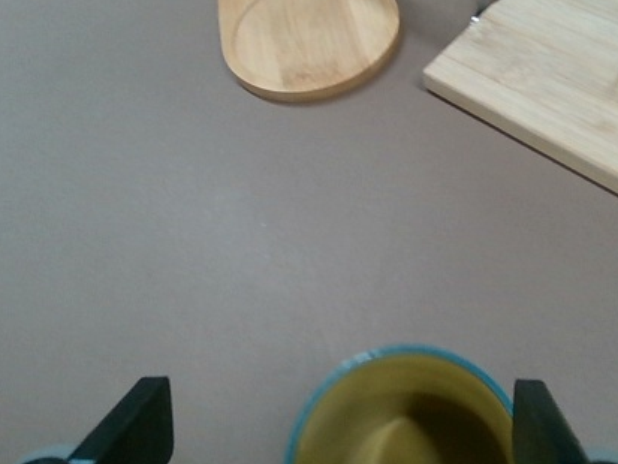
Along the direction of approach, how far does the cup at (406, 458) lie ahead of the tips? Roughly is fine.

10 centimetres

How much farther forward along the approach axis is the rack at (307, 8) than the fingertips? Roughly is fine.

31 centimetres

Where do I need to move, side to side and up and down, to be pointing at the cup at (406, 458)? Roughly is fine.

right 2 centimetres and down 7 centimetres

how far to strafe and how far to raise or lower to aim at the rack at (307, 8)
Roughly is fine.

left 5 centimetres and up 18 centimetres

